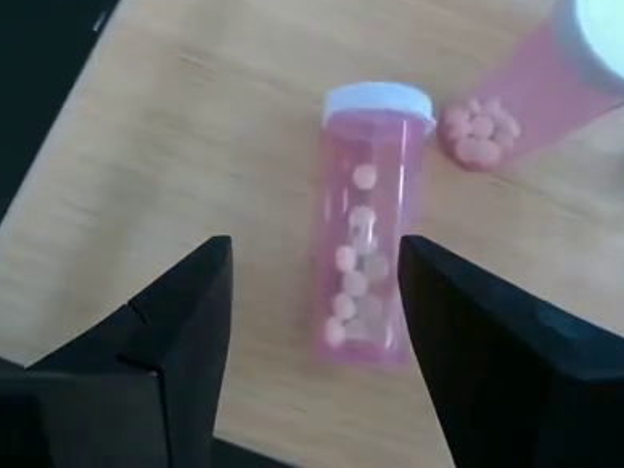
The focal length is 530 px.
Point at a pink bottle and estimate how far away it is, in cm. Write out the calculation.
Pixel: (380, 123)
Edge pixels: (365, 362), (380, 83)
Apparent span = sqrt((380 - 365)^2 + (362 - 83)^2) = 279 px
Actual span ≈ 7.1 cm
Distance from the camera = focal length * actual span / apparent span = 530 * 7.1 / 279 = 13.5 cm
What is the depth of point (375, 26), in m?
0.166
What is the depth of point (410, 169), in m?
0.146
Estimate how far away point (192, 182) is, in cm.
14.5
